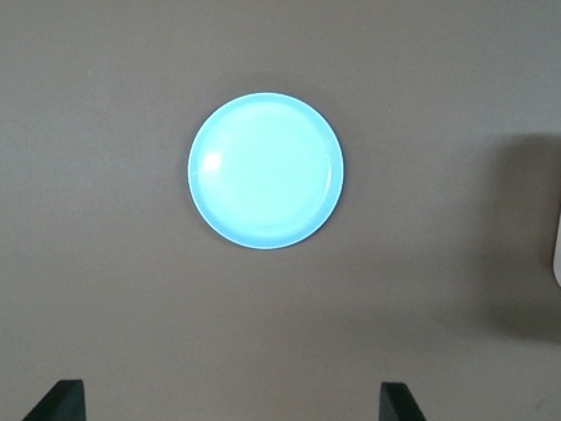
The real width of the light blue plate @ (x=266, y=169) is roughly 0.186 m.
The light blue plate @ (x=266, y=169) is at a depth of 0.611 m.
